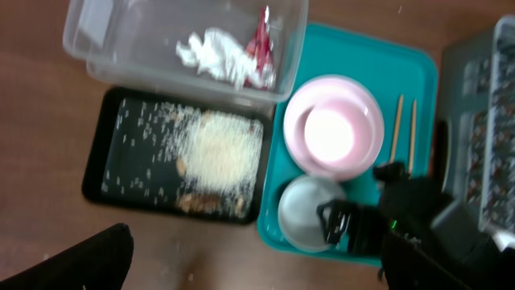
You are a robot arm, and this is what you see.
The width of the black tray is 189 millimeters.
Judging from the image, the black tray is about 278 millimeters long.
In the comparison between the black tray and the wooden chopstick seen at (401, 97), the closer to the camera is the black tray.
